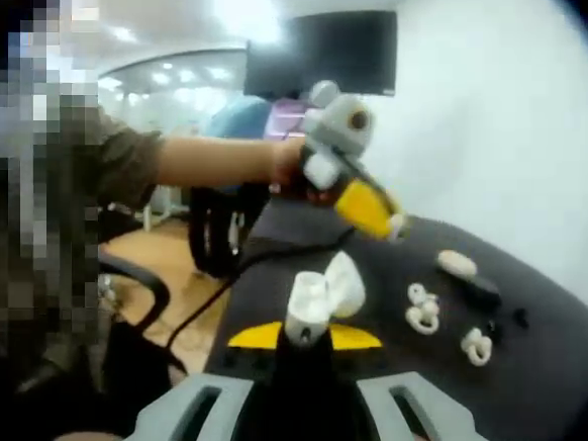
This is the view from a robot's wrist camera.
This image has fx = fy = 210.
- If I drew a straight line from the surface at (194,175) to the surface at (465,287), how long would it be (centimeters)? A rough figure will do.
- Measured point to point, the surface at (194,175) and the surface at (465,287) are 36 centimeters apart.
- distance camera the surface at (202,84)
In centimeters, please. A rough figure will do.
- Looking through the camera, the surface at (202,84) is about 213 centimeters away.
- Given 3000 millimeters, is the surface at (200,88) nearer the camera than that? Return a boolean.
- True
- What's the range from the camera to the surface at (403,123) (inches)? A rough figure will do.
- The distance from the camera to the surface at (403,123) is 41 inches.
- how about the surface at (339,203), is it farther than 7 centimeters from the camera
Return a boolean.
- True
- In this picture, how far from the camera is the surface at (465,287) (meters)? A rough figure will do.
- Relative to the camera, the surface at (465,287) sits at a depth of 0.17 meters.
